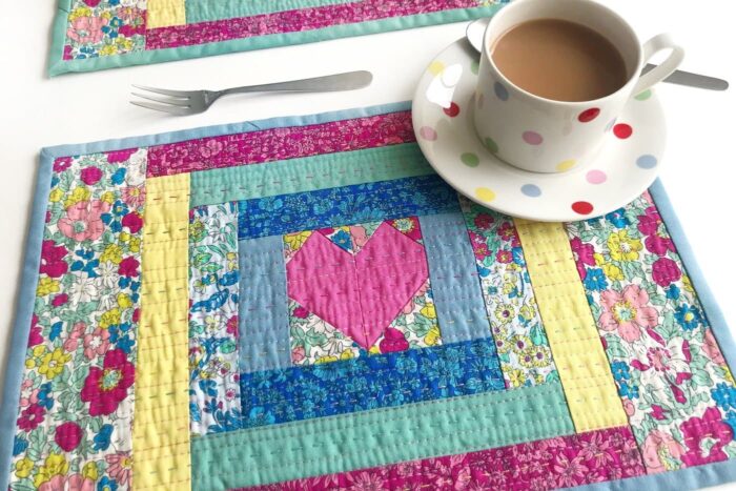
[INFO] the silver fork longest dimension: 15.6 cm.
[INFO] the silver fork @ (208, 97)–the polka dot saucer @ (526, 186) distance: 21.0 cm.
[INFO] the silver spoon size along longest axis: 17.0 cm.
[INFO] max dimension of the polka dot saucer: 14.5 cm.
